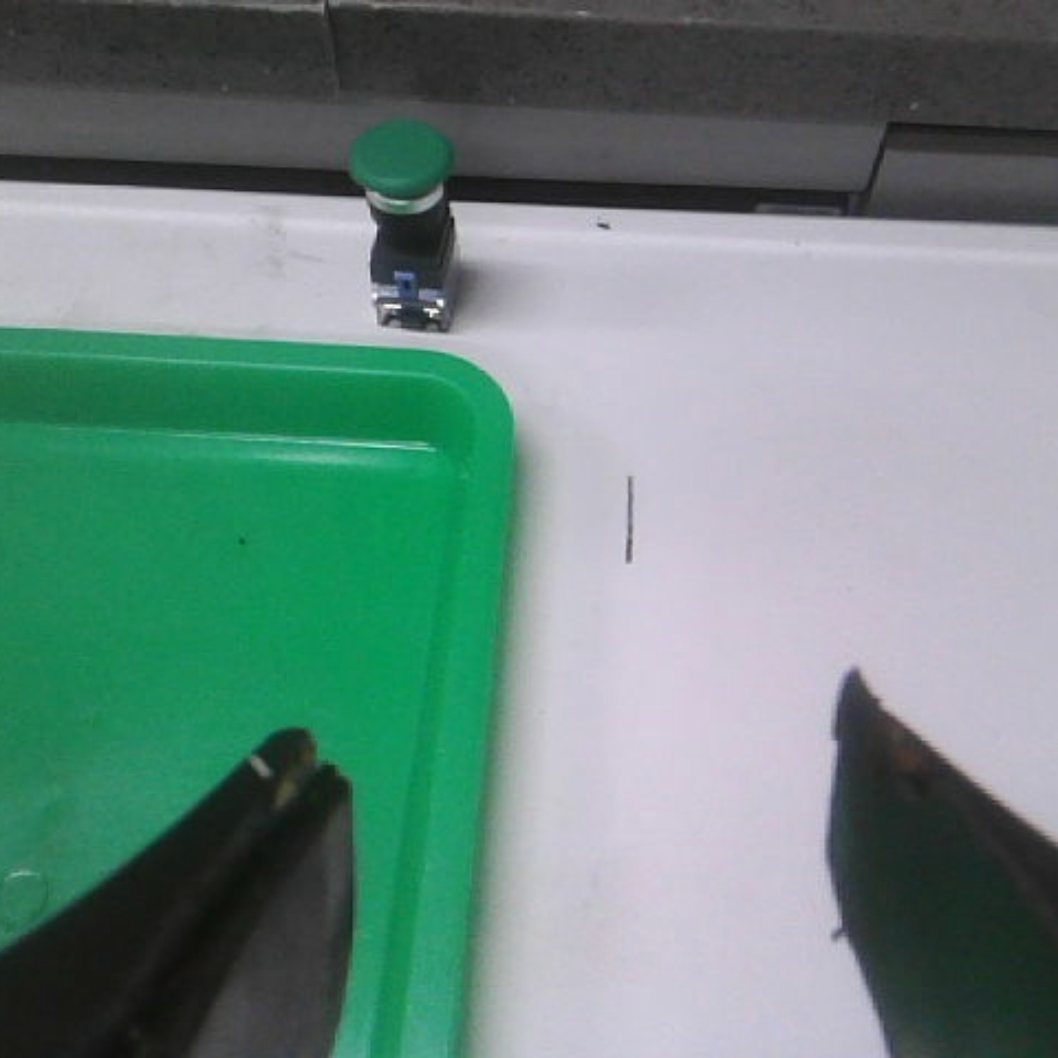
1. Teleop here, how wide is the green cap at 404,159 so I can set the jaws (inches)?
1.4 inches
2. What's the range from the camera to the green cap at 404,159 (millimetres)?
387 millimetres
